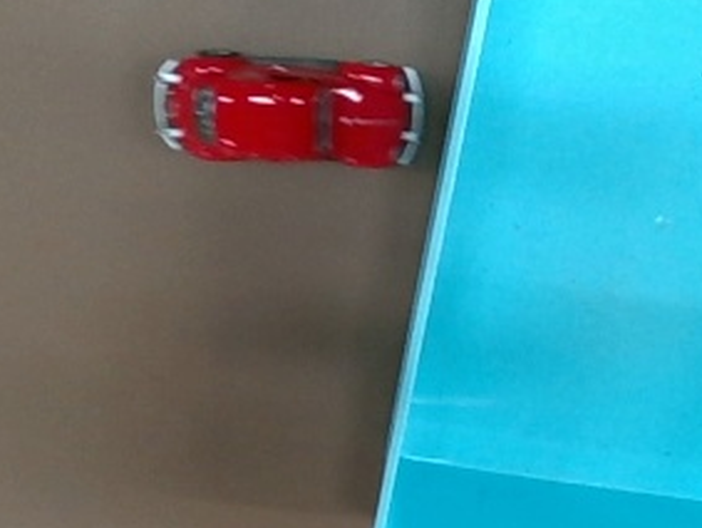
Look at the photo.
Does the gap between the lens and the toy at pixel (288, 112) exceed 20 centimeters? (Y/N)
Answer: Y
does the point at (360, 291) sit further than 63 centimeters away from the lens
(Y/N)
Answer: N
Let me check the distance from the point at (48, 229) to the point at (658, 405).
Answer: 32.3 centimeters
